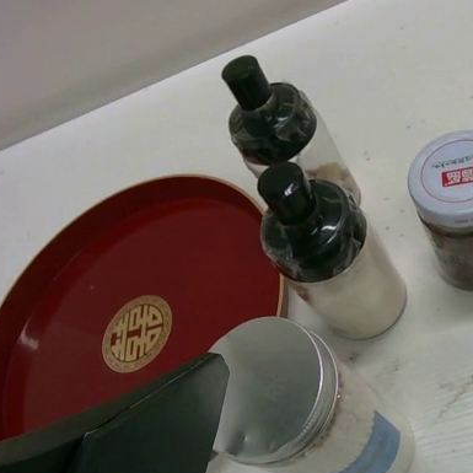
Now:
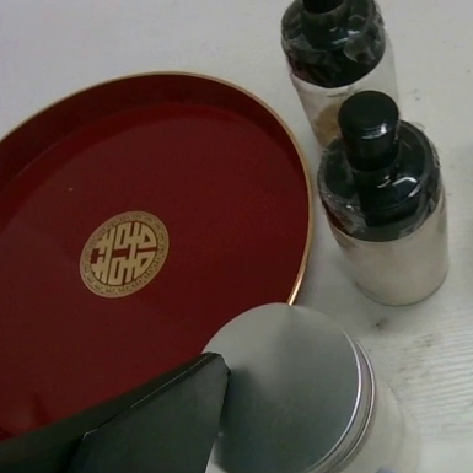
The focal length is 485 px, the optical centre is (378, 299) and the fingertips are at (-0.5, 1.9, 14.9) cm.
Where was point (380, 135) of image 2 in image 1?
[288, 195]
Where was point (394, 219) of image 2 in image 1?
[325, 259]
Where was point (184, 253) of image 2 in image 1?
[185, 324]
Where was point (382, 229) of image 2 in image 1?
[318, 269]
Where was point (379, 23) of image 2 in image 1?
[304, 107]
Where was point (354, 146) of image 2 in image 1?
[276, 207]
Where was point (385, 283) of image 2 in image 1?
[347, 319]
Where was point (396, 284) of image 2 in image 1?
[357, 318]
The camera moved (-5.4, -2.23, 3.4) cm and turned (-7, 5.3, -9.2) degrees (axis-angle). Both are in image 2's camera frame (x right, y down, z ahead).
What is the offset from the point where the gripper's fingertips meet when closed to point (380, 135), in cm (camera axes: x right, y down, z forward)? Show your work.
In image 1: (288, 195)
Lens distortion: small
With the camera's turn undone = (288, 195) rotated by (7, -5.3, 9.2) degrees = (260, 111)
Parallax in x = 260 - 380 = -120 px
Pixels from centre = 260 - 378 = -118 px
Depth = (focal length * move right - pixels from centre * move ahead) / parallax = (485 * (-5.4) - (-118) * 3.4) / (-120) = (-2619 - (-401.2)) / (-120) = -2217.8 / (-120) = 18.5 cm
Right of the camera = (x - centre x) * depth / focal length = (380 - 378) * 18.5 / 485 = 0.1 cm
Down from the camera = (y - centre y) * depth / focal length = (135 - 299) * 18.5 / 485 = -6.3 cm
Offset = (right, down, depth) - fingertips = (0.1, -6.3, 18.5) - (-0.5, 1.9, 14.9) = (0.6, -8.2, 3.6) cm
Between the fingers? no
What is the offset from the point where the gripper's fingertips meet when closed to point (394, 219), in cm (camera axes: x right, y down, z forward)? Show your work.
In image 1: (325, 259)
Lens distortion: small
With the camera's turn undone = (325, 259) rotated by (7, -5.3, 9.2) degrees = (290, 186)
Parallax in x = 290 - 394 = -104 px
Pixels from centre = 290 - 378 = -88 px
Depth = (focal length * move right - pixels from centre * move ahead) / parallax = (485 * (-5.4) - (-88) * 3.4) / (-104) = (-2619 - (-299.2)) / (-104) = -2319.8 / (-104) = 22.3 cm
Right of the camera = (x - centre x) * depth / focal length = (394 - 378) * 22.3 / 485 = 0.7 cm
Down from the camera = (y - centre y) * depth / focal length = (219 - 299) * 22.3 / 485 = -3.7 cm
Offset = (right, down, depth) - fingertips = (0.7, -3.7, 22.3) - (-0.5, 1.9, 14.9) = (1.2, -5.6, 7.4) cm
Between the fingers? no
